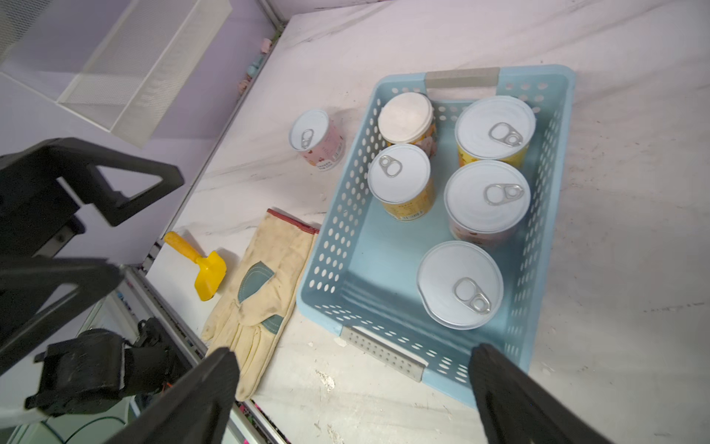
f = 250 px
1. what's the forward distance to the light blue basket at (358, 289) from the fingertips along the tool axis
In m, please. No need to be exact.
0.20m
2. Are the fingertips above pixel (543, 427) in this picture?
yes
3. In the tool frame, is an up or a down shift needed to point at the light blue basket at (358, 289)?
down
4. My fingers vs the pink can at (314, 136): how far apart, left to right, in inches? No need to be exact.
left by 2in
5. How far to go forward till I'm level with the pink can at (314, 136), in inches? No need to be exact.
13in
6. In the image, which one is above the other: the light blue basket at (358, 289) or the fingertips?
the light blue basket at (358, 289)
